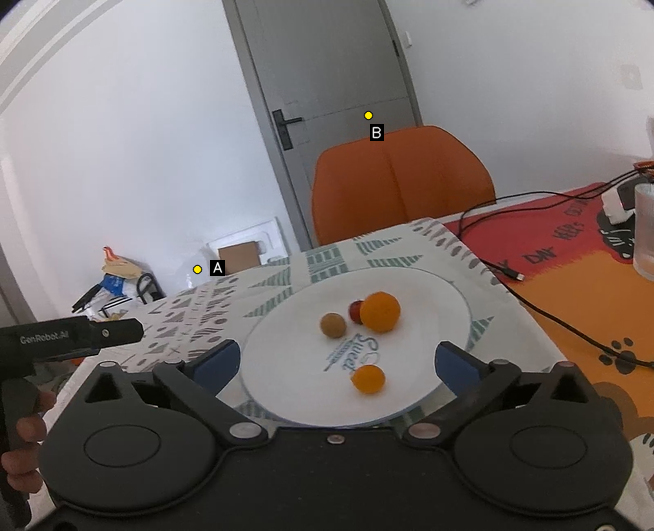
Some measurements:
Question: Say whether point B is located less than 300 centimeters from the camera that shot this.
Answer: yes

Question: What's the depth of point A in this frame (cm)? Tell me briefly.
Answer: Somewhere near 161.3 centimeters.

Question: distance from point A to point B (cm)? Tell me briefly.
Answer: Around 128.7 centimeters, point to point.

